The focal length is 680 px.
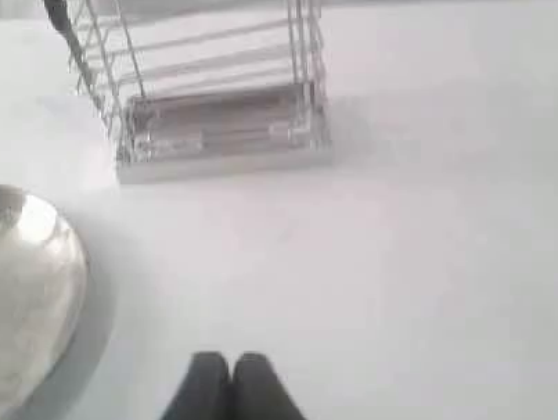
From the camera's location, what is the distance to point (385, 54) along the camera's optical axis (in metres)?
0.642

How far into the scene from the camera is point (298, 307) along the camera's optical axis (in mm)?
376

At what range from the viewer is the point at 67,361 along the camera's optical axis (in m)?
0.348

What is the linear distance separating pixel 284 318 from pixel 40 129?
1.025ft

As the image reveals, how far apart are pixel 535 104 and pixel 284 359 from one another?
31.3 cm

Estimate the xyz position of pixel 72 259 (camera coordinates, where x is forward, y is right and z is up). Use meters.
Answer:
(0.406, -0.125, -0.030)

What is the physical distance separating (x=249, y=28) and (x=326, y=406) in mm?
482

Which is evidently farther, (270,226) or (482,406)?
(270,226)

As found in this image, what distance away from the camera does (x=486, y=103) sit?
1.808ft

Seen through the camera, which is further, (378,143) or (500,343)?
(378,143)

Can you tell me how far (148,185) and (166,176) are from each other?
0.047 feet

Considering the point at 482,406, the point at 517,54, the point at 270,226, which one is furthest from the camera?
the point at 517,54

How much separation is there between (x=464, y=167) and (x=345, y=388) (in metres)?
0.209

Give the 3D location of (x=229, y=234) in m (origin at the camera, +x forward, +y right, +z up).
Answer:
(0.433, -0.032, -0.016)

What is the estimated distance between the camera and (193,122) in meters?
0.559

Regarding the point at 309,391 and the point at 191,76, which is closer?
the point at 309,391

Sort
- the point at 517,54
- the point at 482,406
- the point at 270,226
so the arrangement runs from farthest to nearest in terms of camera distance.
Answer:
the point at 517,54 > the point at 270,226 > the point at 482,406

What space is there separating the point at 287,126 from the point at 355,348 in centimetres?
23.0

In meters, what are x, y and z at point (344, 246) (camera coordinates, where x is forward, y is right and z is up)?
(0.417, 0.039, -0.022)

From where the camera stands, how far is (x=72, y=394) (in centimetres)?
33.0

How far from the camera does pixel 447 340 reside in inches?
13.80

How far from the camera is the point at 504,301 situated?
14.55 inches

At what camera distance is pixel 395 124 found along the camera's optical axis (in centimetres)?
53.5
